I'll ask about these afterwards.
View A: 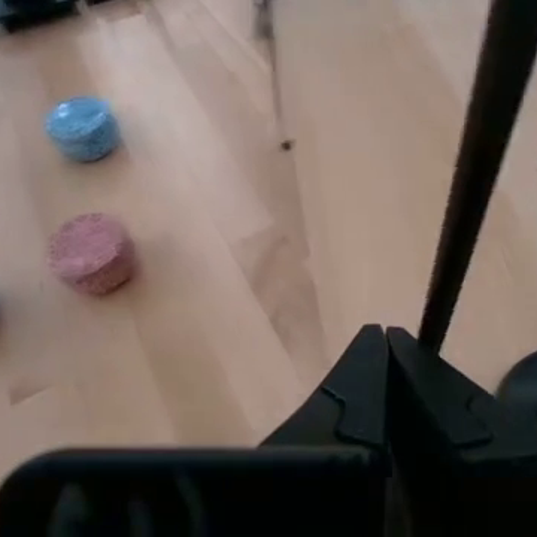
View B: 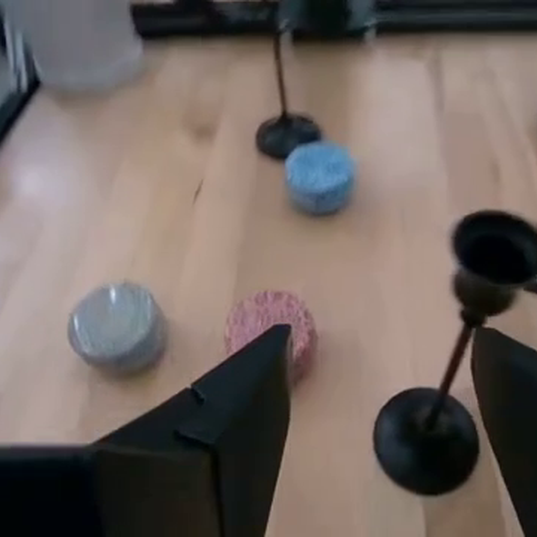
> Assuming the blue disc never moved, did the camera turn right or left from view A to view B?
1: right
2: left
2
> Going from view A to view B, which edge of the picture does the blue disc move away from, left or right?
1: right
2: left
2
